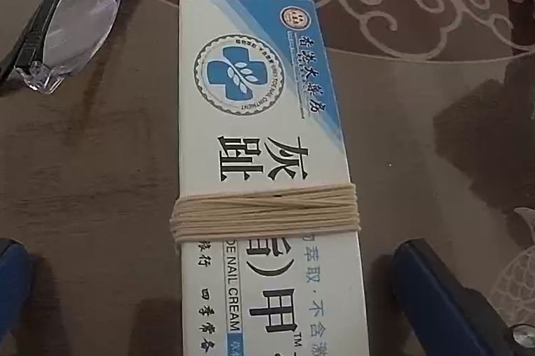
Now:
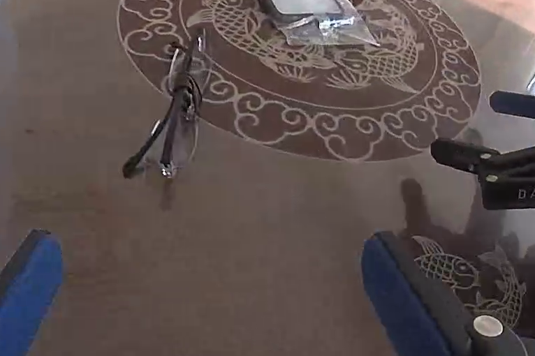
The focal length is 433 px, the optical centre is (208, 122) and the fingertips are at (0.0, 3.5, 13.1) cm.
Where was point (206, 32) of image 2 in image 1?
out of view
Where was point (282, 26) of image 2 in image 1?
out of view
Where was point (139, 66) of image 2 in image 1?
out of view
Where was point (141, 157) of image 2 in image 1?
[16, 58]
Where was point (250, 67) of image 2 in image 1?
out of view
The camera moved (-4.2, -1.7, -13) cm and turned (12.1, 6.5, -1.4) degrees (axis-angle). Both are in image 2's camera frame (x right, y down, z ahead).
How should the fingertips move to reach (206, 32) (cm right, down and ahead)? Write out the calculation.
In image 1: out of view, so can't triangulate
Depth by eye ≈ 36.1 cm
Right of the camera ≈ -0.2 cm
Down from the camera ≈ -7.7 cm
From the fingertips = (right, down, depth) − fingertips = (-0.2, -7.7, 36.1) − (0.0, 3.5, 13.1) = (-0.2, -11.2, 23.0) cm
If I closed now, would that point be between the fingertips? no
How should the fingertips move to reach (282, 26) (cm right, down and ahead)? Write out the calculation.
In image 1: out of view, so can't triangulate
Depth by eye ≈ 36.3 cm
Right of the camera ≈ 6.4 cm
Down from the camera ≈ -8.3 cm
From the fingertips = (right, down, depth) − fingertips = (6.4, -8.3, 36.3) − (0.0, 3.5, 13.1) = (6.4, -11.8, 23.2) cm
If I closed now, would that point be between the fingertips? no
